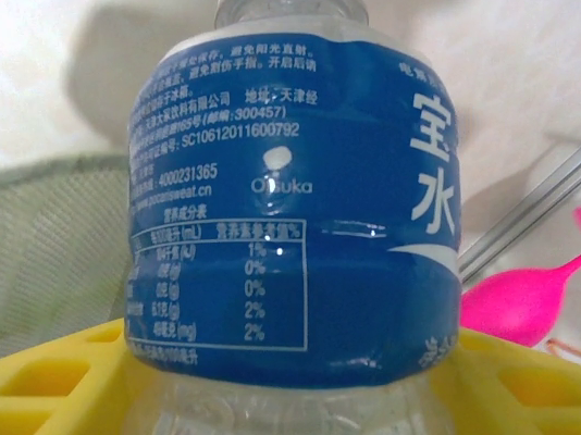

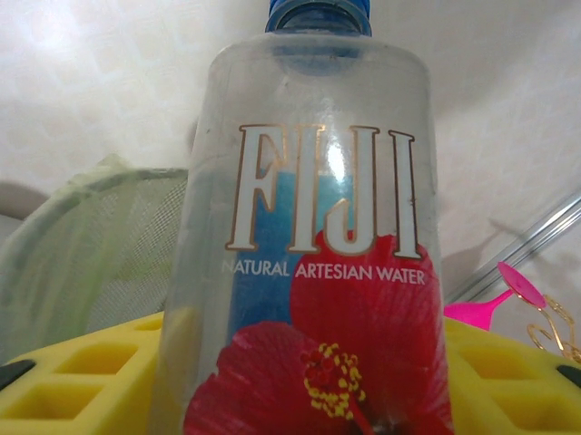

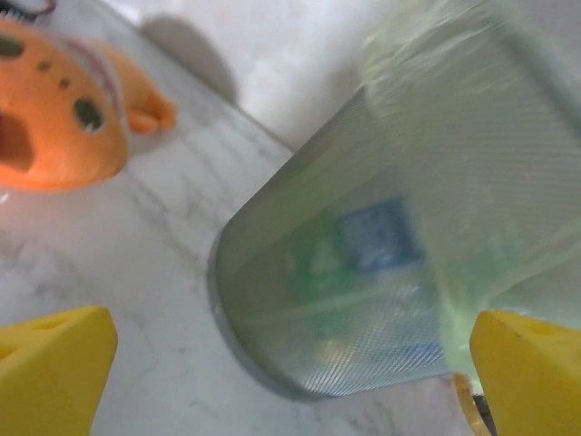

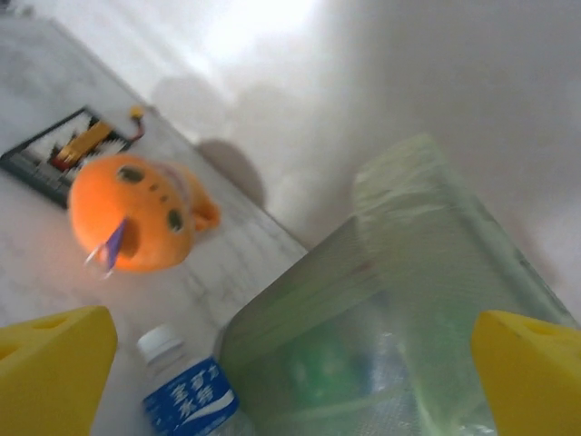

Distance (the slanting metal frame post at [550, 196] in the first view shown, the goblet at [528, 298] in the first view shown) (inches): 11.4
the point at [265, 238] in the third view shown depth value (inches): 10.7
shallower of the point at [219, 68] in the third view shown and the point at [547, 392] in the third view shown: point at [547, 392] in the third view shown
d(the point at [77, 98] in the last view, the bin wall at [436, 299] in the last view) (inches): 18.7
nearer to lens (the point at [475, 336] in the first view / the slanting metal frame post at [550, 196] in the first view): point at [475, 336] in the first view
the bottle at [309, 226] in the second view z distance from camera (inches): 2.5
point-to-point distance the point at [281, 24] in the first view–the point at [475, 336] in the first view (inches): 2.7
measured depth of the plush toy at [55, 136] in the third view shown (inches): 8.2
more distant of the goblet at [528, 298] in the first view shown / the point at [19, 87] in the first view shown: goblet at [528, 298] in the first view shown
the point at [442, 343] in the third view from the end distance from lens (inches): 2.4
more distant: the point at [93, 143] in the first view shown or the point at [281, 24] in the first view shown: point at [93, 143] in the first view shown
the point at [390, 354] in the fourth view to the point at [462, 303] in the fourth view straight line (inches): 2.3
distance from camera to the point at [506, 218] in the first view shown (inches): 26.7
